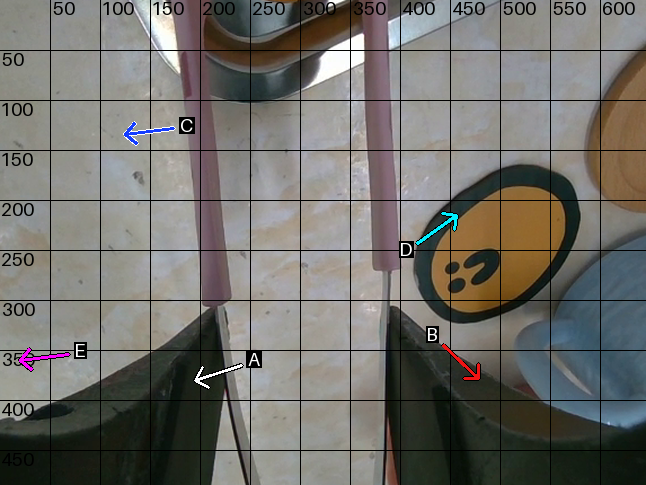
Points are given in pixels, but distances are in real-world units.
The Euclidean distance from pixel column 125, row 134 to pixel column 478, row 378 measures 15.6 cm.
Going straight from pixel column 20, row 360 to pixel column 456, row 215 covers 22.1 cm.
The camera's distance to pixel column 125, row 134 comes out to 18.6 cm.
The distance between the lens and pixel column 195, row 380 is 9.9 cm.
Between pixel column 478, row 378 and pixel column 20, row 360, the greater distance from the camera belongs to pixel column 20, row 360.
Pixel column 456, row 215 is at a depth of 22.9 cm.
